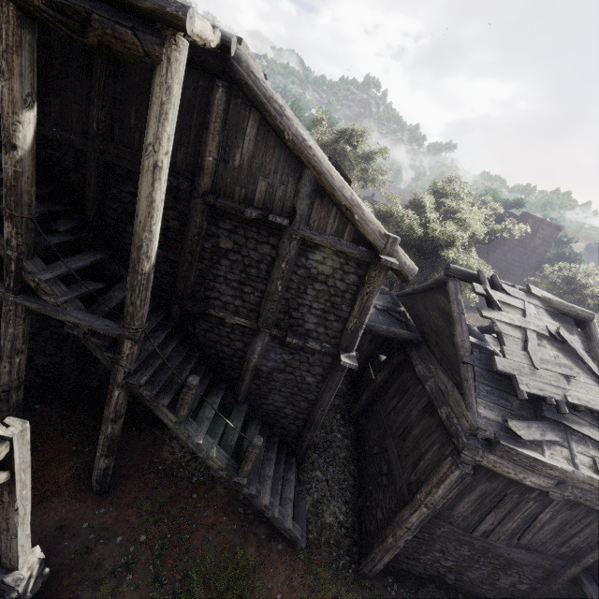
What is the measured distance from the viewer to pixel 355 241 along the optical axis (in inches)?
300

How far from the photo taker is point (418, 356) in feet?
35.1

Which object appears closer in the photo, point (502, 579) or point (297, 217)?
point (297, 217)

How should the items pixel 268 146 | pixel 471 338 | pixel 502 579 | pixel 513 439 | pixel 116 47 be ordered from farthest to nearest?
1. pixel 471 338
2. pixel 502 579
3. pixel 513 439
4. pixel 268 146
5. pixel 116 47

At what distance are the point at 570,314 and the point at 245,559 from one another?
41.0ft

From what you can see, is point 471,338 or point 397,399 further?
point 471,338

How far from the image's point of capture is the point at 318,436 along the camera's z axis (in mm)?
11633

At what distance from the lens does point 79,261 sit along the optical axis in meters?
6.75

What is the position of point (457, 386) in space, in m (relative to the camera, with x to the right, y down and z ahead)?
(4.43, 2.43, 8.41)

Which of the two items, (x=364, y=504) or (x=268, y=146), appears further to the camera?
(x=364, y=504)

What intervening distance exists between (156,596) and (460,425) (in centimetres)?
811

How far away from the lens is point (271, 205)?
7344 millimetres

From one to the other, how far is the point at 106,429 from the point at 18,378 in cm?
222

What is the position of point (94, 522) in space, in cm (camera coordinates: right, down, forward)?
(-510, 555, 744)

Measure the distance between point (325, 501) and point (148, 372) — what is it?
7.18 metres

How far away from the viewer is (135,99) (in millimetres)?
6555

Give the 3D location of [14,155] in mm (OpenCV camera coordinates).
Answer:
(-4750, -2395, 4992)

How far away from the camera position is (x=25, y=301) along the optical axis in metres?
5.95

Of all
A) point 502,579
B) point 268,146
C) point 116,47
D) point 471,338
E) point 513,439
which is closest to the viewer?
point 116,47

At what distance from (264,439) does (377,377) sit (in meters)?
5.16

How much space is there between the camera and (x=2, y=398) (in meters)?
6.80

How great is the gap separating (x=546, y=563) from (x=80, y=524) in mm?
12424

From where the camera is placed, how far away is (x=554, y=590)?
8.64 metres
